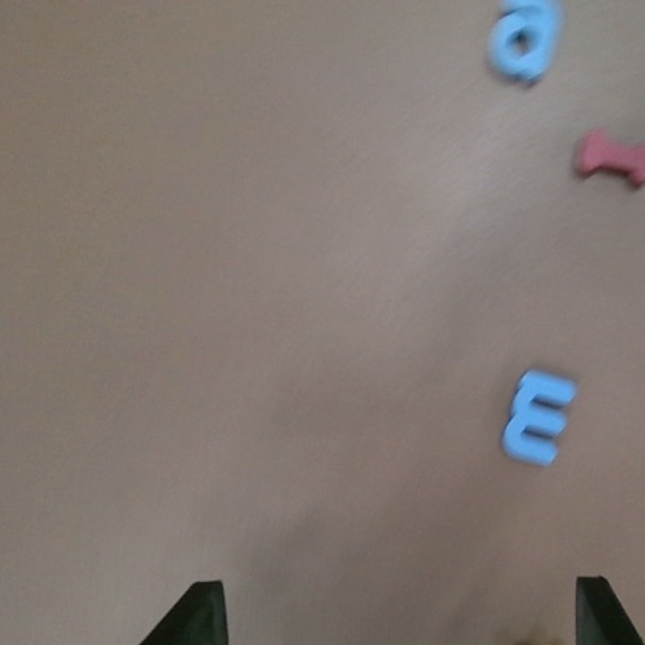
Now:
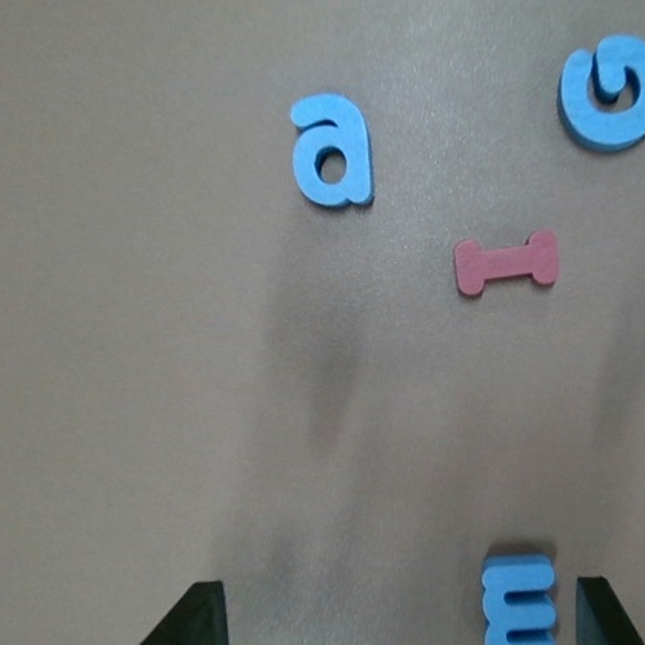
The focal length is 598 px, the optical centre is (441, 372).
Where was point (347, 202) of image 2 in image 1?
[519, 75]
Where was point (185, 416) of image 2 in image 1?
[341, 188]
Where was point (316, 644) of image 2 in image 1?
[372, 398]
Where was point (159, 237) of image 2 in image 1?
[373, 51]
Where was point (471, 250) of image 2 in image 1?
[596, 138]
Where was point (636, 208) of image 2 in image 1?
out of view
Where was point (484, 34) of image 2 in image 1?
out of view
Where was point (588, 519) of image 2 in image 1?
[608, 370]
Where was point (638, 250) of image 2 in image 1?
out of view
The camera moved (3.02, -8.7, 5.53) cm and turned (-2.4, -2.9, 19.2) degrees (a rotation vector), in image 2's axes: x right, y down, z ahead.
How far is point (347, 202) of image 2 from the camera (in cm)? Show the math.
In image 1: (519, 75)
Lens distortion: small
Corrected for the turn = (519, 75) rotated by (2.4, 2.9, -19.2) degrees = (442, 28)
Disparity in y = 28 - 202 = -174 px
Pixels from centre = 28 - 372 = -344 px
Depth = (focal length * move down - pixels from centre * move ahead) / disparity = (598 * (-8.7) - (-344) * 5.53) / (-174) = (-5202.6 - (-1902.32)) / (-174) = -3300.28 / (-174) = 19.0 cm
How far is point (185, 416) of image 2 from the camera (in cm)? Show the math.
In image 1: (341, 188)
Lens distortion: small
Corrected for the turn = (341, 188) rotated by (2.4, 2.9, -19.2) degrees = (311, 201)
Disparity in y = 201 - 416 = -215 px
Pixels from centre = 201 - 372 = -171 px
Depth = (focal length * move down - pixels from centre * move ahead) / disparity = (598 * (-8.7) - (-171) * 5.53) / (-215) = (-5202.6 - (-945.63)) / (-215) = -4256.97 / (-215) = 19.8 cm
